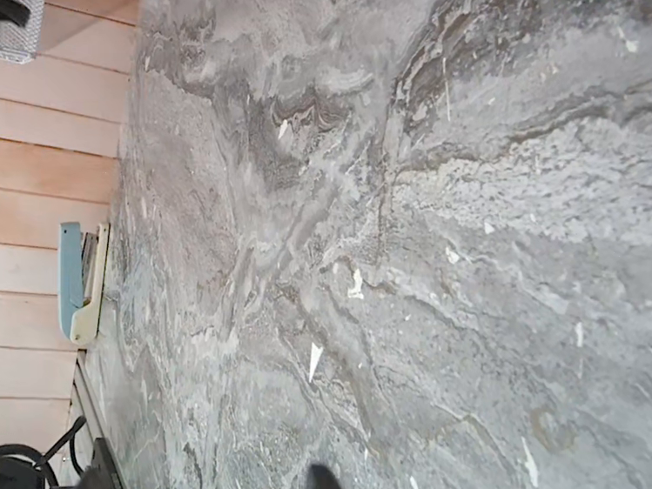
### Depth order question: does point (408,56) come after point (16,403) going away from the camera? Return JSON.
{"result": false}

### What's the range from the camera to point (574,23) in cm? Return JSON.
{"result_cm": 20.5}

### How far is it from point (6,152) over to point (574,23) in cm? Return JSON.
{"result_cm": 73.5}

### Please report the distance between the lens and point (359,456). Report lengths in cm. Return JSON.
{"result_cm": 28.6}

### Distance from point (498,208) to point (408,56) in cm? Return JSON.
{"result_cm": 8.5}

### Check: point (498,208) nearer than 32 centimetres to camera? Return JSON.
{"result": true}

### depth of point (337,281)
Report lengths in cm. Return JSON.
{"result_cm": 31.0}

